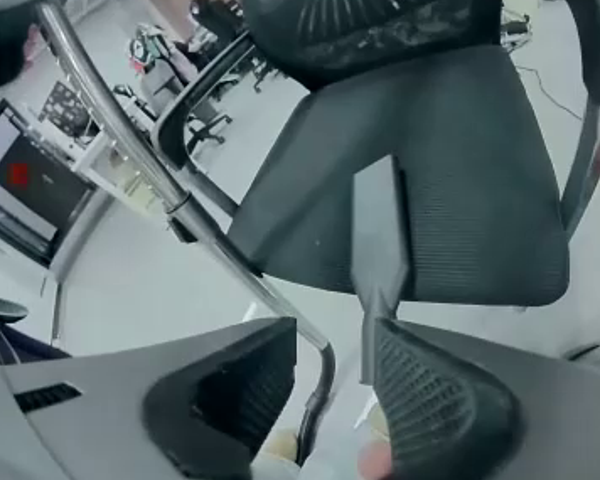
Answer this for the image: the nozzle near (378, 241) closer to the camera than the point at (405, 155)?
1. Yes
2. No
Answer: 1. Yes
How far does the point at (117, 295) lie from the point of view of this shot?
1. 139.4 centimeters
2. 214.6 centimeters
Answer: 2. 214.6 centimeters
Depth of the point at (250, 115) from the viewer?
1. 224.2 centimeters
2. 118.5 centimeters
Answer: 1. 224.2 centimeters
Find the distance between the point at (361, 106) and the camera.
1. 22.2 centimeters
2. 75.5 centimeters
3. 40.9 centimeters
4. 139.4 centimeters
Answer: 3. 40.9 centimeters
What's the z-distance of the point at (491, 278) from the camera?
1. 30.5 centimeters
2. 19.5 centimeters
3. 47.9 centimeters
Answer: 2. 19.5 centimeters
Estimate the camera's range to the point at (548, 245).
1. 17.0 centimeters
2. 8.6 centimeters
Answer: 1. 17.0 centimeters
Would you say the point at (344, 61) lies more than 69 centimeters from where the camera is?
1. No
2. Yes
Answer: 1. No
